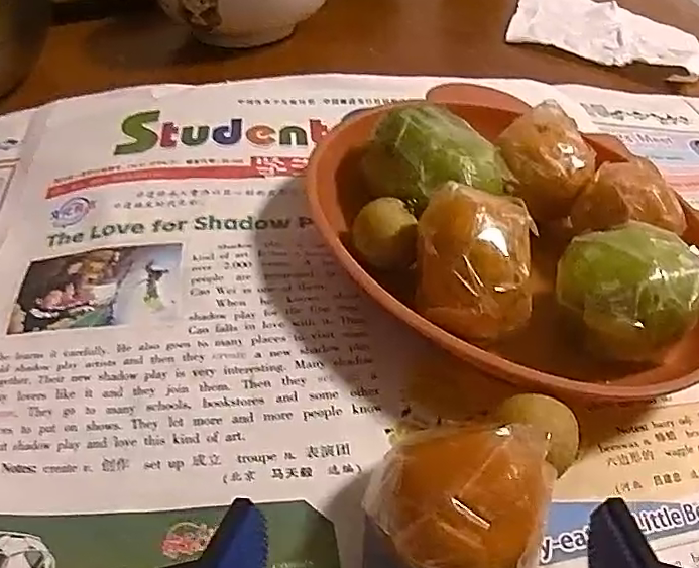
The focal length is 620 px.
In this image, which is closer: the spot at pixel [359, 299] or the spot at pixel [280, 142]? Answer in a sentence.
The spot at pixel [359, 299] is closest.

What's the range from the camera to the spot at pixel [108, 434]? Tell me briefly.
15.8 cm.

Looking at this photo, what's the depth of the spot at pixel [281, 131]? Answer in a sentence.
It's 26.1 cm away.

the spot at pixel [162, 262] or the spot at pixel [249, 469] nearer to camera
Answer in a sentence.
The nearer one is the spot at pixel [249, 469].

